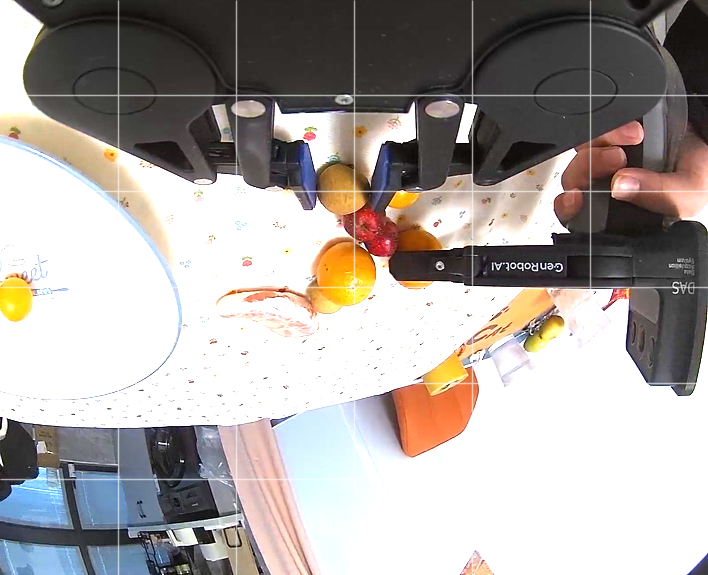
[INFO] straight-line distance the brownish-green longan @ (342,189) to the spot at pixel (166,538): 262.2 cm
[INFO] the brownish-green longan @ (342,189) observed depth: 13.9 cm
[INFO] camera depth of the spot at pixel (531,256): 13.0 cm
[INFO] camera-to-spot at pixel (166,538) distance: 152.8 cm
